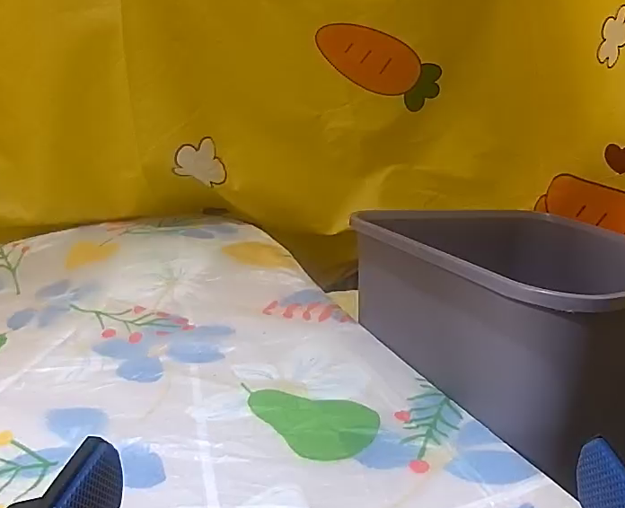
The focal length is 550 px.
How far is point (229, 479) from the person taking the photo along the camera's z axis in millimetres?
265

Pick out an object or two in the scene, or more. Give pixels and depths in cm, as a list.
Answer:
- grey plastic bin (541,333): 25.9 cm

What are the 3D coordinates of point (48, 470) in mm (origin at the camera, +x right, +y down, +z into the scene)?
(-149, 117, 267)

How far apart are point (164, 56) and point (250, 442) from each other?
412mm

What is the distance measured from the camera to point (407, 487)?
0.252m

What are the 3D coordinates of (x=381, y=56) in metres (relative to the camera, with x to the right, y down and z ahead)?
(0.083, -0.248, 0.663)

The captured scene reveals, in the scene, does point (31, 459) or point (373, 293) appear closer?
point (31, 459)

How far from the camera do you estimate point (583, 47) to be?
538 mm

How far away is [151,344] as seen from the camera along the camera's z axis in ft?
1.332

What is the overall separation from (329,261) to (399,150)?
17.4 cm

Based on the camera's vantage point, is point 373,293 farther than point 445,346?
Yes

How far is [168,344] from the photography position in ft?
1.330

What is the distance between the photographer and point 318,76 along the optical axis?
2.185 feet

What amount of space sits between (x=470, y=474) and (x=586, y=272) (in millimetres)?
290

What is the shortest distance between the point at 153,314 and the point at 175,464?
0.633 feet

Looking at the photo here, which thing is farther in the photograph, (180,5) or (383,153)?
(383,153)

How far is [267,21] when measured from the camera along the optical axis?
63.2cm

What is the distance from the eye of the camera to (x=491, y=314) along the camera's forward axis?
28.4 centimetres
